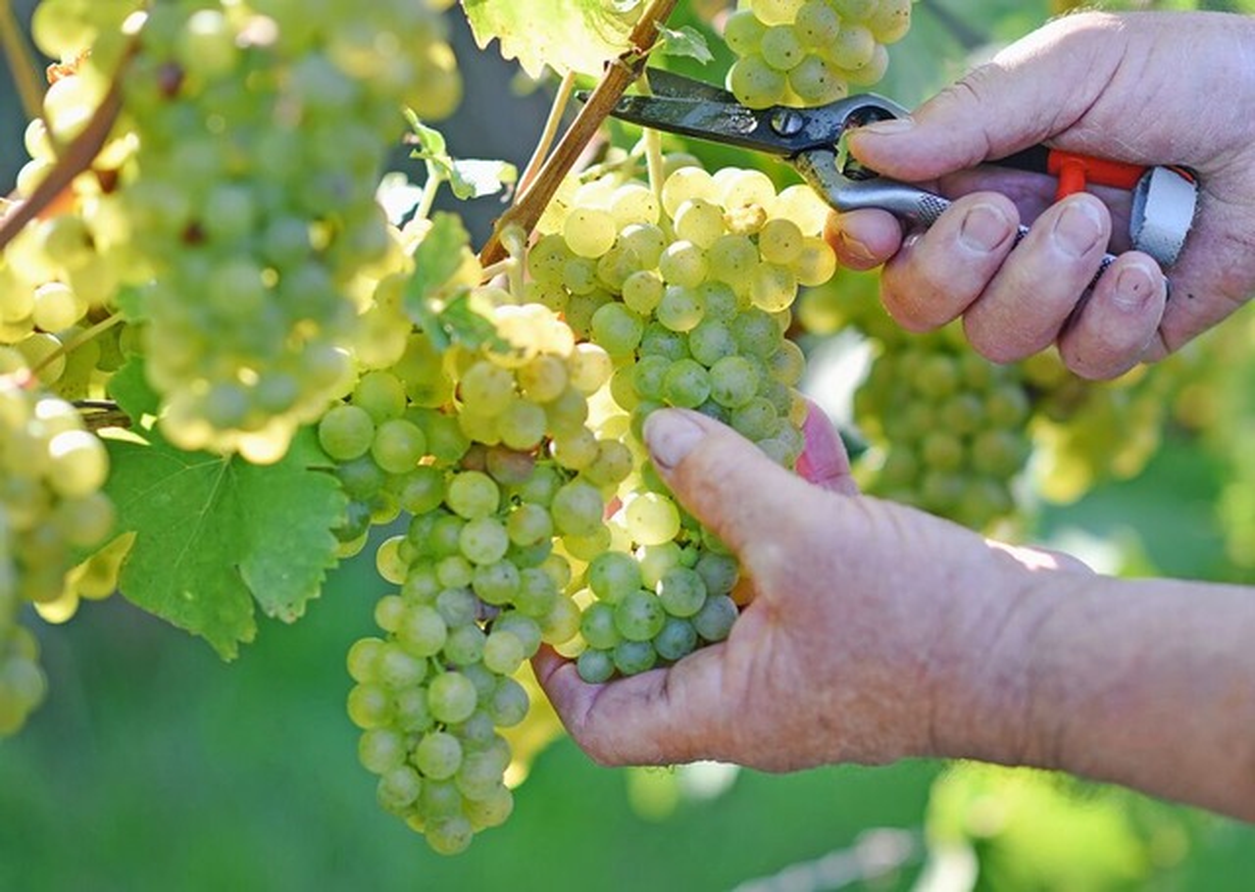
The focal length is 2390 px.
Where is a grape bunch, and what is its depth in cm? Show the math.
Location: (471, 553)
Edges: (428, 840), (510, 295)
Apparent size = √((510 - 428)² + (840 - 295)²) = 551 px
Real size ≈ 14.1 cm
Distance = focal length × real size / apparent size = 2390 × 14.1 / 551 = 61.2 cm
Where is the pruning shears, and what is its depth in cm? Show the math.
Location: (887, 193)
Edges: (616, 104), (1193, 216)
Apparent size = √((1193 - 616)² + (216 - 104)²) = 588 px
Real size ≈ 17.0 cm
Distance = focal length × real size / apparent size = 2390 × 17.0 / 588 = 69.1 cm
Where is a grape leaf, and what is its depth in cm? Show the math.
Location: (222, 534)
Edges: (106, 491), (330, 567)
Apparent size = √((330 - 106)² + (567 - 491)²) = 237 px
Real size ≈ 6.1 cm
Distance = focal length × real size / apparent size = 2390 × 6.1 / 237 = 61.5 cm
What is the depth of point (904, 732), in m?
0.609
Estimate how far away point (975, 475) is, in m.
0.922
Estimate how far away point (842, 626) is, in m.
0.598
